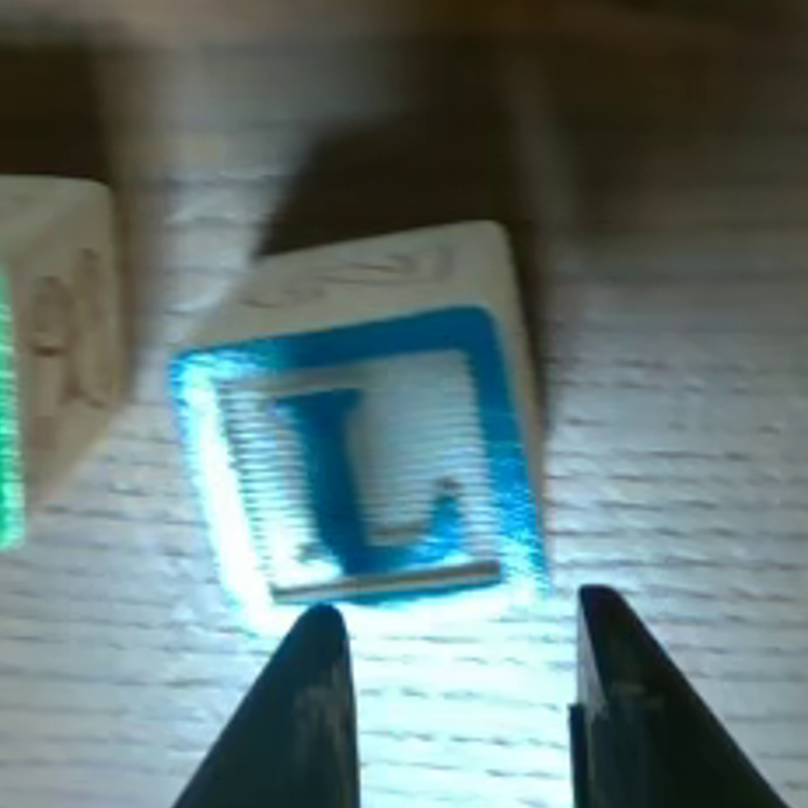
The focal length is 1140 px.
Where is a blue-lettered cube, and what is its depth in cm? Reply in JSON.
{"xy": [355, 390], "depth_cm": 10.0}
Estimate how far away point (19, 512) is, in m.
0.107
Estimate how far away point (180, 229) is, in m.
0.129
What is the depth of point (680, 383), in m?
0.129
